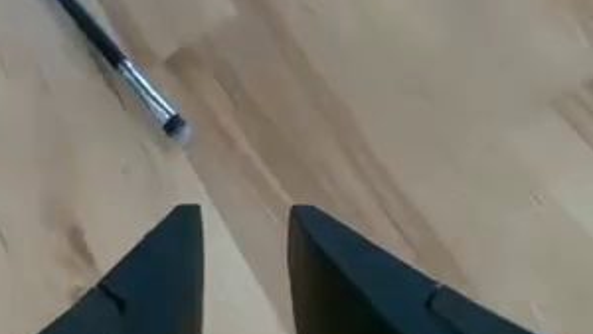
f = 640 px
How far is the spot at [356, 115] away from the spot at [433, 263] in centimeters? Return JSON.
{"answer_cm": 5.2}
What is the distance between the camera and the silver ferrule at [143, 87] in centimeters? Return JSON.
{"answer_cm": 22.5}
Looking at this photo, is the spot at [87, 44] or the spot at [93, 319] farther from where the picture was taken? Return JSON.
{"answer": "spot at [87, 44]"}
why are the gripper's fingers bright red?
they're not red, they're dark
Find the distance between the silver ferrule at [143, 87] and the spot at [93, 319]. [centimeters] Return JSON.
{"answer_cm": 17.0}
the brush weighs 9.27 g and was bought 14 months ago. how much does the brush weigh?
the brush weighs 9.27 g.
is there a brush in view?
yes, there is
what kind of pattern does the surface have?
streaky wood grain
